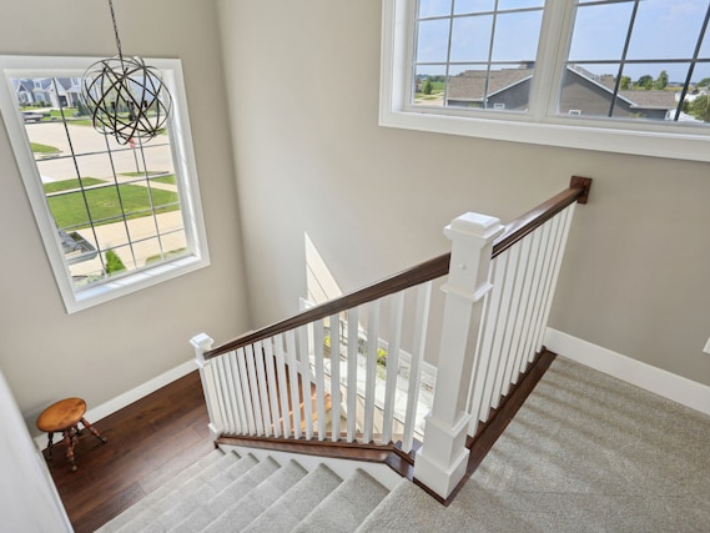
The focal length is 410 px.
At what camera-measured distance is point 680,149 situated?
1.70m

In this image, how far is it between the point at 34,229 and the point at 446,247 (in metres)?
2.99

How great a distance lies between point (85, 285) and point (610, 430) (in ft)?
12.8

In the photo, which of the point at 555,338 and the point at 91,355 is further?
the point at 91,355

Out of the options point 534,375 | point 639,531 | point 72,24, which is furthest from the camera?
point 72,24

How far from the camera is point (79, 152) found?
3.22 meters

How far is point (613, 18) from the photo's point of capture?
1.87m

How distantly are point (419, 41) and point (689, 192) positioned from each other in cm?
167

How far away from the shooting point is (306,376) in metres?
2.00

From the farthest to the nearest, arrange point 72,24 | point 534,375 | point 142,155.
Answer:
point 142,155
point 72,24
point 534,375

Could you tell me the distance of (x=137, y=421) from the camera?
3844 mm

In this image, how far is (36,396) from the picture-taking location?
3.39 meters

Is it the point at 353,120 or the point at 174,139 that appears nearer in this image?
the point at 353,120

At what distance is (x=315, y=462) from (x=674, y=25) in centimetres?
257

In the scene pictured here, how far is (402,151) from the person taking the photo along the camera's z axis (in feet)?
8.80

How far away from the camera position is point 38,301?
320cm

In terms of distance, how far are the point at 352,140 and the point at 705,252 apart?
2.10m

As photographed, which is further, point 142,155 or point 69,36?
point 142,155

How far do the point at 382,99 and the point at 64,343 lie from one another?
3239 millimetres

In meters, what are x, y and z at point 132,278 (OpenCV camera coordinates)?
(-2.04, 0.11, 3.76)

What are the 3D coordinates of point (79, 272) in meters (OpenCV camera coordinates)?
(-2.35, 0.05, 3.49)

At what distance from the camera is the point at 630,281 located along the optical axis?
2.00m

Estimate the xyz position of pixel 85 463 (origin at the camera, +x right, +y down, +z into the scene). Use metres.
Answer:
(-2.25, 1.65, 3.42)
